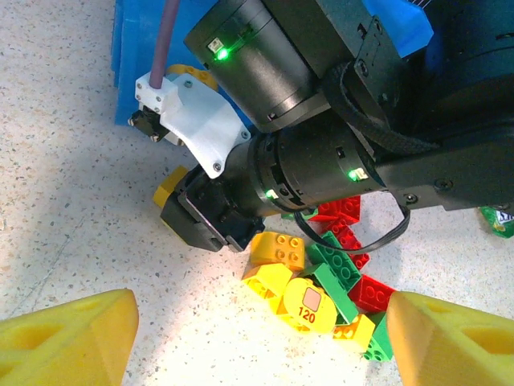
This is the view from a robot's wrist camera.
If a banner gradually covered the image from the bottom up, which of the green brick at (322, 275) or the yellow brick at (354, 337) would be hidden first? Answer: the yellow brick
Is the green brick at (322, 275) inside a full-height crop that spans from the image's right edge to the gripper? Answer: yes
